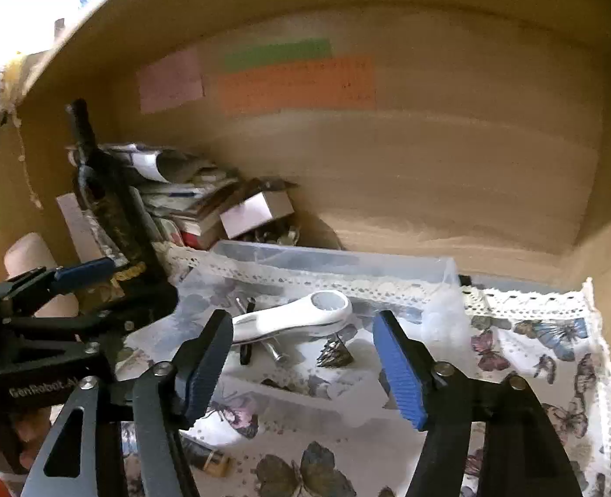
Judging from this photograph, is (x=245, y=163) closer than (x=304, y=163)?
No

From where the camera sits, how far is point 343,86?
0.268m

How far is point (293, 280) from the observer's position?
0.323 meters

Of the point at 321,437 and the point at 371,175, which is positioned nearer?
the point at 321,437

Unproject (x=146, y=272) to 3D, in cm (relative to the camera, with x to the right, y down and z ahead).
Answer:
(-21.2, 3.2, 31.6)

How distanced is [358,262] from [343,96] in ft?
0.624

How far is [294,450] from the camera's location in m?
0.169

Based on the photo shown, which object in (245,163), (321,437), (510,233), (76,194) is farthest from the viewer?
(245,163)

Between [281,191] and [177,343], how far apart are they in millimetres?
232

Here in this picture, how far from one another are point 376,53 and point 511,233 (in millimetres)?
281

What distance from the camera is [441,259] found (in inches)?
9.32

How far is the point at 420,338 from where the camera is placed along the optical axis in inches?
9.86

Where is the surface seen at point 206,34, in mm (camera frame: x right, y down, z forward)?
(-134, -295, 265)

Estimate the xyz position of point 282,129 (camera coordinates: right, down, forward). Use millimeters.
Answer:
(-29, -153, 323)

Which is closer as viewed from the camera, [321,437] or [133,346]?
[321,437]

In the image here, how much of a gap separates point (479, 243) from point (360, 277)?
179 mm

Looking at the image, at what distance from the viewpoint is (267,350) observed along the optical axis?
0.834 ft

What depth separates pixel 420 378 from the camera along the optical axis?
2.81 inches

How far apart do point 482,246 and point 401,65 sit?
0.828 feet

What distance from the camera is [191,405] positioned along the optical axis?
0.064 metres

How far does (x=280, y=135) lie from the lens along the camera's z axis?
329 millimetres

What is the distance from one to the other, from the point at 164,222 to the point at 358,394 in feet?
1.004

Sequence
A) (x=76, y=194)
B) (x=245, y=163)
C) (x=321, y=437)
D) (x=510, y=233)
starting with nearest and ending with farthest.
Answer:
(x=321, y=437) < (x=76, y=194) < (x=510, y=233) < (x=245, y=163)
